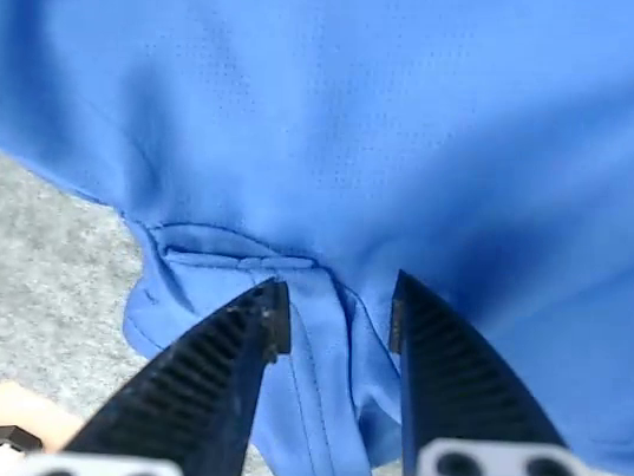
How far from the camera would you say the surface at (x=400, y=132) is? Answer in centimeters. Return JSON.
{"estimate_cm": 12.0}
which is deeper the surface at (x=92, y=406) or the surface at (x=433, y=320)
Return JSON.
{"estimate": "surface at (x=92, y=406)"}
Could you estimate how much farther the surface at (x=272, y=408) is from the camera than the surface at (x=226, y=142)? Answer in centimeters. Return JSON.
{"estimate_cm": 4.1}
